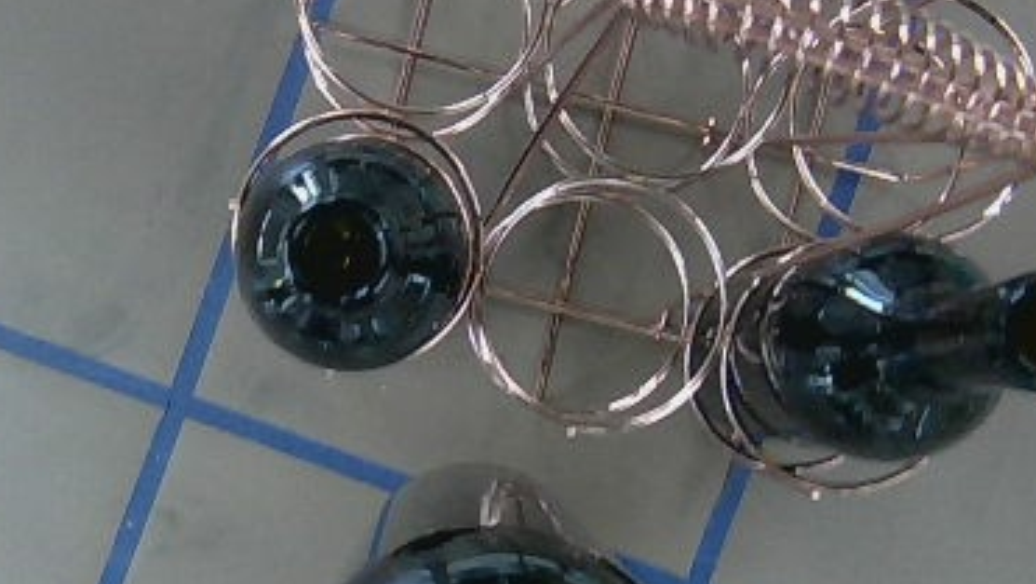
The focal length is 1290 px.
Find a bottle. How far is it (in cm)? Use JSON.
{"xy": [356, 236], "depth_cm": 30.1}
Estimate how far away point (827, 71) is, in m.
0.24
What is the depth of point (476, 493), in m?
0.31
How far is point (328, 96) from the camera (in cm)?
53.4
